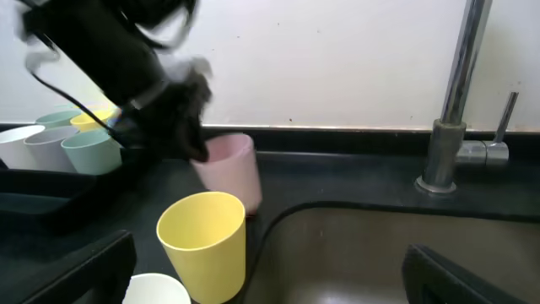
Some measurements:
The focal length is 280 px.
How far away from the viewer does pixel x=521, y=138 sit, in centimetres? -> 41.6 centimetres.
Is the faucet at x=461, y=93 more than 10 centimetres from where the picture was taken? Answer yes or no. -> Yes.
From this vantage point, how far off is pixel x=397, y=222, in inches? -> 13.4 inches.
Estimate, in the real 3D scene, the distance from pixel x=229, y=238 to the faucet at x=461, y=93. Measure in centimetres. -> 31.5 centimetres.
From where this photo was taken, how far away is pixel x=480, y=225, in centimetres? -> 32.5 centimetres.
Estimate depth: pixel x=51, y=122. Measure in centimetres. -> 52.2 centimetres.
